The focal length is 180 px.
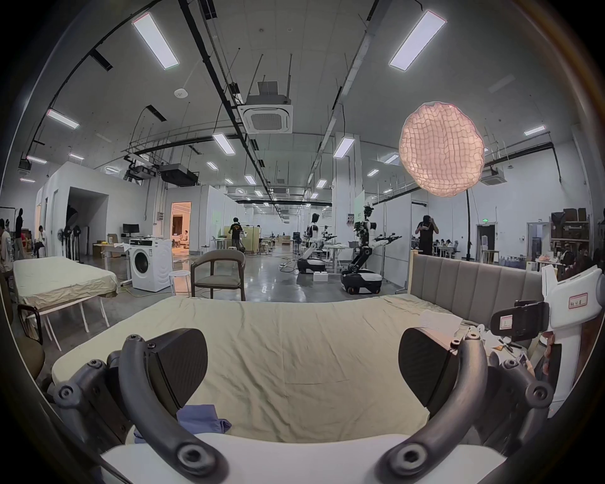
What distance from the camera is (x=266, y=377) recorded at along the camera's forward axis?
487mm

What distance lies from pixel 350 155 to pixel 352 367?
738.7cm

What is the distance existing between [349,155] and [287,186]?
11.622 ft

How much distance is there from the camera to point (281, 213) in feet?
27.22

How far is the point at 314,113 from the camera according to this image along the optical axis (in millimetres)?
5128

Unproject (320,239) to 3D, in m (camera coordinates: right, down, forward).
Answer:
(0.432, -0.080, 4.482)

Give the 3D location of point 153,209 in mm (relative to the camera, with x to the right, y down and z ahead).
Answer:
(-6479, -1435, 5890)

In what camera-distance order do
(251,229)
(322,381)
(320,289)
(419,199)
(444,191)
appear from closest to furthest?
(322,381), (444,191), (320,289), (251,229), (419,199)

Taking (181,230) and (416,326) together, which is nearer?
(416,326)

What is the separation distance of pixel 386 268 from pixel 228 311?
3.50 metres

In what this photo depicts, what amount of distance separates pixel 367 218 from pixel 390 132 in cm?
506.9

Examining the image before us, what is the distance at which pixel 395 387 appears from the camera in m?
0.40

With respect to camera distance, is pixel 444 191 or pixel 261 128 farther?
pixel 261 128

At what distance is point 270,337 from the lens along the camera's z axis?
756 mm

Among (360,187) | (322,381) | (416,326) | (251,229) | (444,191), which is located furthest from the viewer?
(251,229)

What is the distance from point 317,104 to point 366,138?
2.82m

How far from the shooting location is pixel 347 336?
2.558 ft

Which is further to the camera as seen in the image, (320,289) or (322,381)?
(320,289)

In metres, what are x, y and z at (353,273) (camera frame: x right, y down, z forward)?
(0.871, 0.538, 2.969)

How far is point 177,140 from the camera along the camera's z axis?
561.6 centimetres

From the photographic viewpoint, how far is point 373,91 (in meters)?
3.62

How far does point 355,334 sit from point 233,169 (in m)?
9.04

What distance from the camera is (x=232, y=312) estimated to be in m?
1.00
